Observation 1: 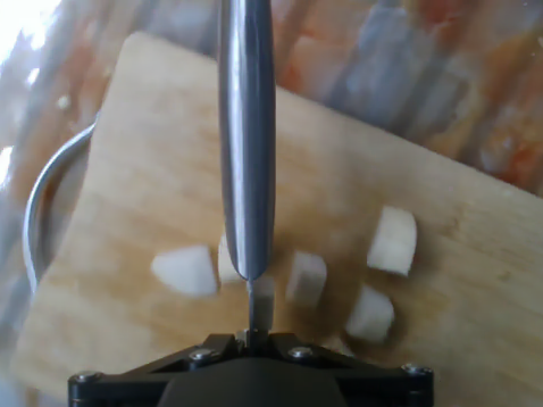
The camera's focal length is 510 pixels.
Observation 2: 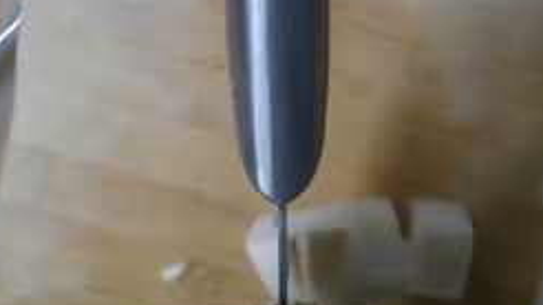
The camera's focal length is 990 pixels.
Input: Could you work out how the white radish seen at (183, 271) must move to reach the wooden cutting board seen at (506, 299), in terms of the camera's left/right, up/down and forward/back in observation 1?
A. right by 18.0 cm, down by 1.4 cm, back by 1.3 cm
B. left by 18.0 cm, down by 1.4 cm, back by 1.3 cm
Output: A
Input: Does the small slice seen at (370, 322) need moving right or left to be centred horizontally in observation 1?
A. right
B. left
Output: B
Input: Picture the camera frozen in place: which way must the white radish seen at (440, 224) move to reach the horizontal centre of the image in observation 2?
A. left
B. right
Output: A
